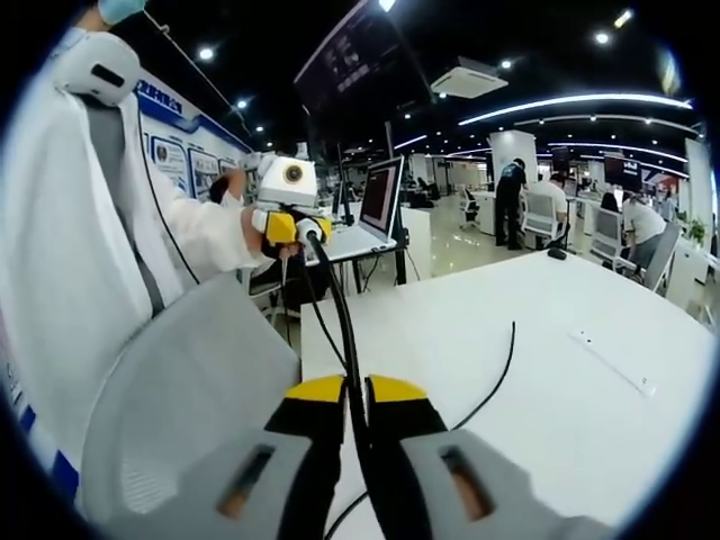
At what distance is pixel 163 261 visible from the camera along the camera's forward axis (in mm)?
257

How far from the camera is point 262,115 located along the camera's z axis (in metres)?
3.355

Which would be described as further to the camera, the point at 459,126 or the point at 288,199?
the point at 459,126

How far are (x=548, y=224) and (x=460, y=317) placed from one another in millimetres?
2445

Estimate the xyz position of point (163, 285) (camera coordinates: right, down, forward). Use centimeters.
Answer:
(-27.1, 2.0, 24.2)

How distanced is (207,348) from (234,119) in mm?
4038

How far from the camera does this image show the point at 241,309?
366 millimetres

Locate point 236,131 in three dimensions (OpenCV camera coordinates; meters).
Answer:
(-2.095, -2.367, 3.099)

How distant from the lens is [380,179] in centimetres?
73.0

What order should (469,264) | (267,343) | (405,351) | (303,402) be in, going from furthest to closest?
(469,264), (405,351), (267,343), (303,402)

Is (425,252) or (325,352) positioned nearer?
(325,352)

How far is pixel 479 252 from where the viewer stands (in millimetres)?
3092

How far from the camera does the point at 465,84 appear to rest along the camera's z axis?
228.8 cm

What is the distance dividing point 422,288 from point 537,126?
636.9 centimetres

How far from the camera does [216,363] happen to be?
0.263 meters

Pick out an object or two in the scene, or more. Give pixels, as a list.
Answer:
- cable [347, 330]

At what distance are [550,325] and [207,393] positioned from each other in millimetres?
672

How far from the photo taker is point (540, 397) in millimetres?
261
